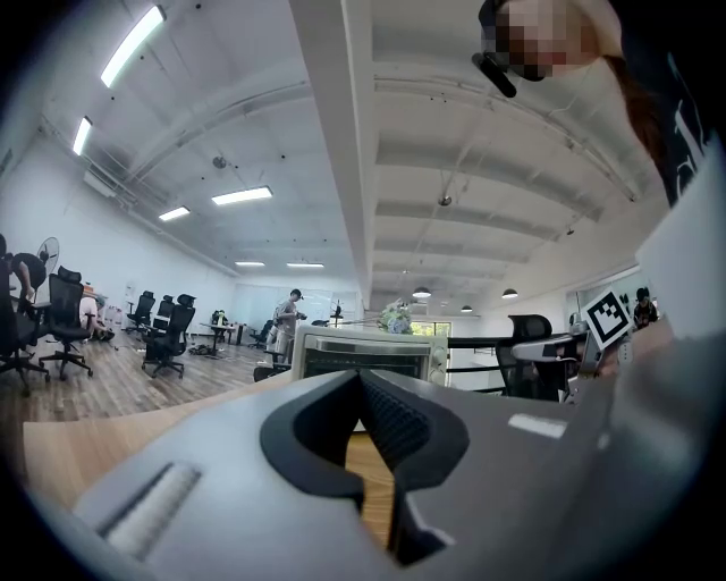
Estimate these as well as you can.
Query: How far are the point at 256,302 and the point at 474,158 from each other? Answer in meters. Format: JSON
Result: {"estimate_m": 7.14}
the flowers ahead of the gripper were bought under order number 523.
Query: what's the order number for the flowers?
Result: 523
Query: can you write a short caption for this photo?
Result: a gripper's view across a bright, open office with people and black chairs.
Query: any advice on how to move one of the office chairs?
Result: roll it on its wheels
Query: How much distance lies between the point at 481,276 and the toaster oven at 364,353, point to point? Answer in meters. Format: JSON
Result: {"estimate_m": 7.74}
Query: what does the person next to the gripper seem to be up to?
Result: operating or setting up the gripper
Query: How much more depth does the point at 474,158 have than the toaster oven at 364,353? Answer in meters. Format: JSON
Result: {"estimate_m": 1.79}
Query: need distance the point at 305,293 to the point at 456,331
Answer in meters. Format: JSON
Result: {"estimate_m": 6.15}
